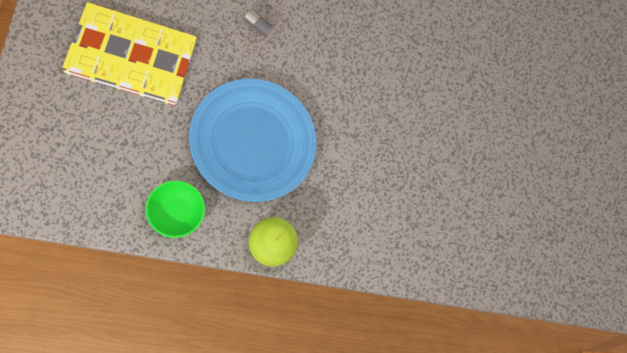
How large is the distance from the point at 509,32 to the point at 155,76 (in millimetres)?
724

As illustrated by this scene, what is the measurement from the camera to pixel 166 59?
1.017 meters

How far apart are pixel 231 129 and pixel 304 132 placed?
0.129 meters

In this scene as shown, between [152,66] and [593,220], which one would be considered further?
[593,220]

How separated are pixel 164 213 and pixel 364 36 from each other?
50.8 centimetres

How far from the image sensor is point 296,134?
1.048 m

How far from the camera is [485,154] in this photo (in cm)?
113.9

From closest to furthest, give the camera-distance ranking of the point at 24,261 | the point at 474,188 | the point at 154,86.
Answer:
the point at 154,86
the point at 474,188
the point at 24,261

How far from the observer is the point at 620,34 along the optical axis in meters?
1.284

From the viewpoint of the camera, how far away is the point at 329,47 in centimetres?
111.2

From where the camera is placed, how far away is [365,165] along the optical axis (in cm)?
107.5

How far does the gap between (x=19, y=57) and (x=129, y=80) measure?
181 millimetres

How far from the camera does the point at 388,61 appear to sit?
113.5 centimetres

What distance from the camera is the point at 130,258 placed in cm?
156.2

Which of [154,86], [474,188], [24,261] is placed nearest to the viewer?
[154,86]

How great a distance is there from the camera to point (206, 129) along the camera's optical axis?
1010 mm

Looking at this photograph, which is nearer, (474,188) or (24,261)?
(474,188)

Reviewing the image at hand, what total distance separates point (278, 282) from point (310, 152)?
0.698 meters

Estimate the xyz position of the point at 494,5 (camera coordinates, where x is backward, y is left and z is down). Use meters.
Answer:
(-1.223, -0.378, -0.356)

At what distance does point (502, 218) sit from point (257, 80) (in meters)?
0.529

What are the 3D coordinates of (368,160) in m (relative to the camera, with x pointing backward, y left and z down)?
(-1.079, -0.101, -0.029)

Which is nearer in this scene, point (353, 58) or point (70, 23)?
point (70, 23)

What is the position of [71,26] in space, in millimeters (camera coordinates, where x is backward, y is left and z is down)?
(-1006, 416, -257)
